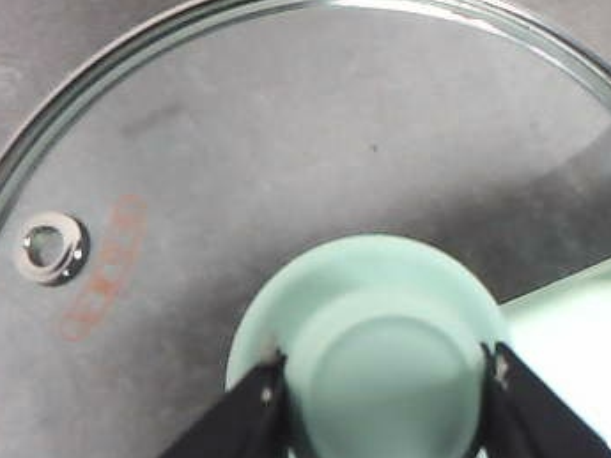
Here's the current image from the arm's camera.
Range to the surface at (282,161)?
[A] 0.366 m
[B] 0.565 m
[A]
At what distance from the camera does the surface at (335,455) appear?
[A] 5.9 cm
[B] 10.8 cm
[B]
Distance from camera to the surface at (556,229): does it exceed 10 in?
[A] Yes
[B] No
[A]
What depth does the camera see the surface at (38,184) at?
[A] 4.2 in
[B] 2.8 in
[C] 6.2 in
[C]
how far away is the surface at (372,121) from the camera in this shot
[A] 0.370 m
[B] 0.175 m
[A]
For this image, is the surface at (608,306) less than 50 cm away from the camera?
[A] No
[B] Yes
[B]
